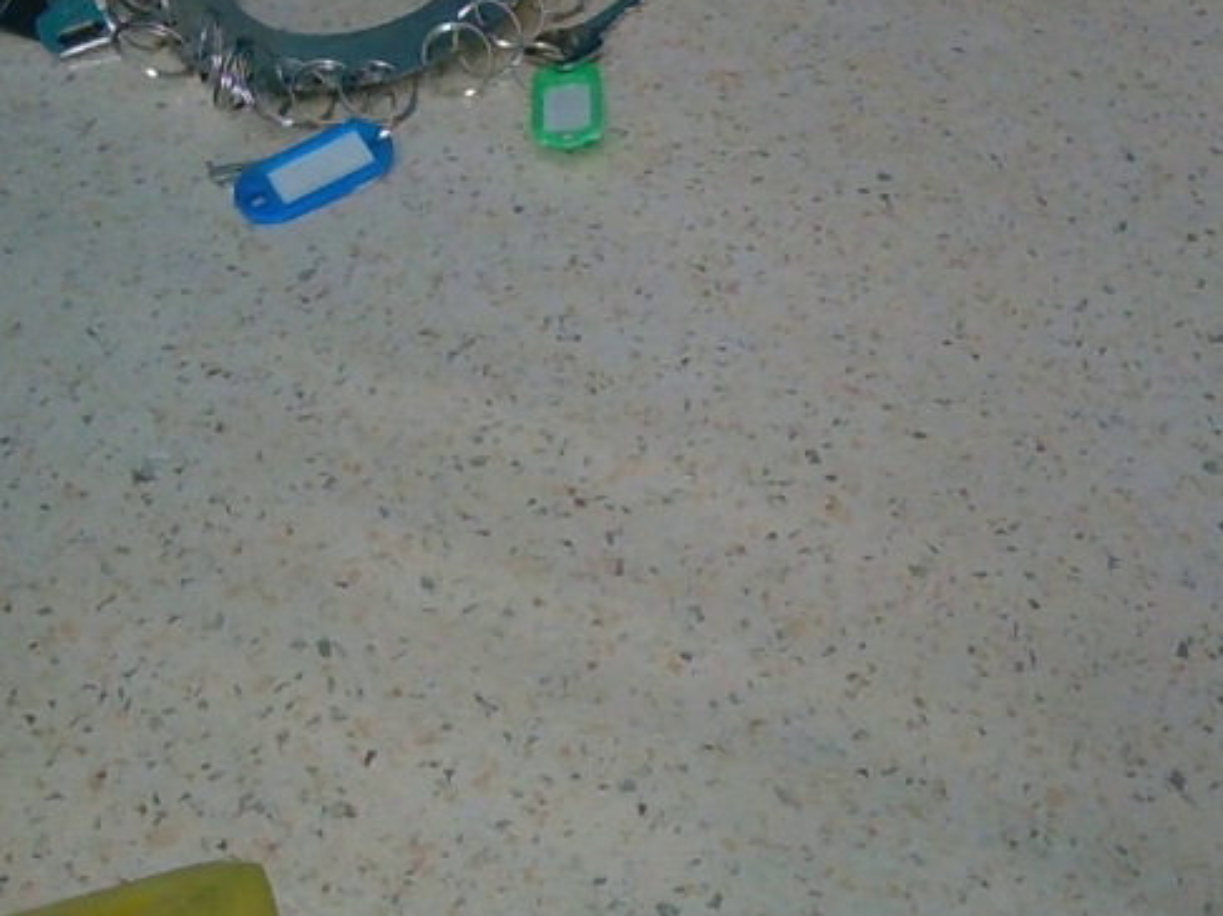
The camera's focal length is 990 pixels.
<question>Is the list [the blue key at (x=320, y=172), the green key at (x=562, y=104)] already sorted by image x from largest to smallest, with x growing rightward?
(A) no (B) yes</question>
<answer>A</answer>
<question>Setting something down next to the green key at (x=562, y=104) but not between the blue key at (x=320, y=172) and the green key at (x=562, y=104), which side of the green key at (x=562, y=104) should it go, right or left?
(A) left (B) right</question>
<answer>B</answer>
